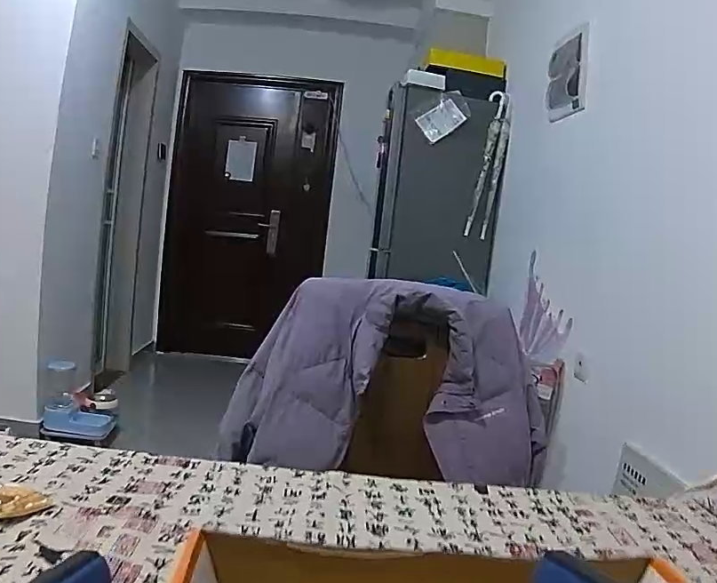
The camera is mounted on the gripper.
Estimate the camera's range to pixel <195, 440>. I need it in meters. 2.935
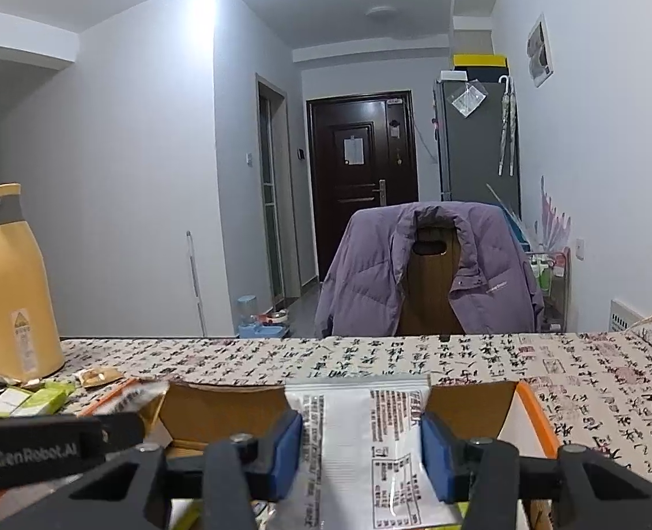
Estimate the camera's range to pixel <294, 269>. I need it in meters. 4.256
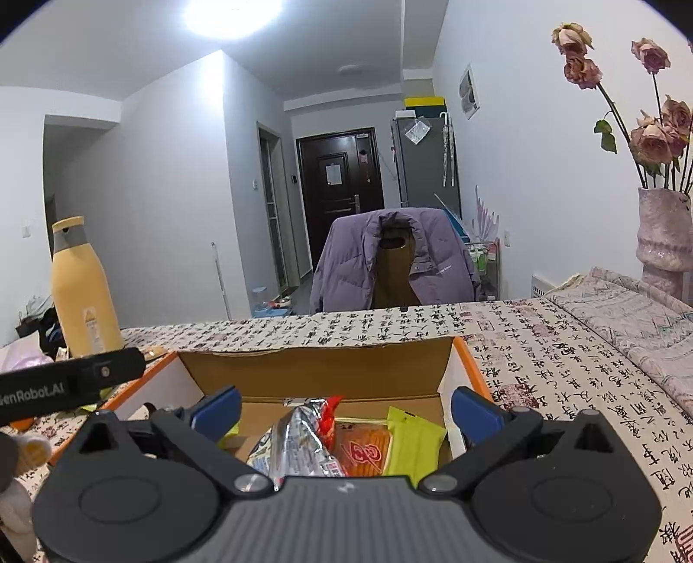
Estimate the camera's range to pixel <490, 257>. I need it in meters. 1.824
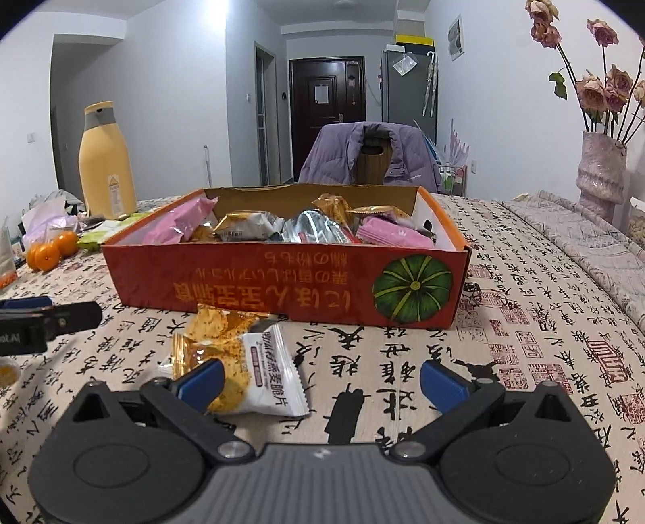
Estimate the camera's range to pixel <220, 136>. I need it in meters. 2.437
